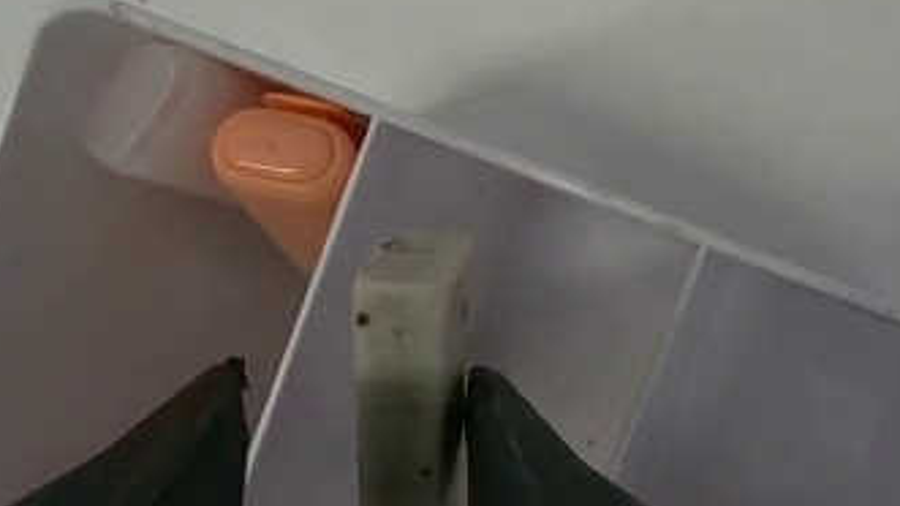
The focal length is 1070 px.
Q: Do I correct left or right to get aligned with the orange marker @ (275, 150)?
A: left
Q: how far sideways is the white divided box @ (806, 300) from the tool tip
Measure in millimeters. No need to be exact. Count right as positive.
A: 72
Q: Question for the scene: gripper goes 10 mm ahead in its facing direction — is the white divided box @ (806, 300) still beyond it? Return a boolean.
A: true
Q: Tell me how much farther the gripper must advance to line up with the orange marker @ (275, 150). Measure in millimeters. No need to be exact.
A: 37
Q: how far left-right is the speckled grey-white eraser @ (411, 431) relative to the hand
Measure in millimeters. No need to be exact. Count right as positive.
A: 8
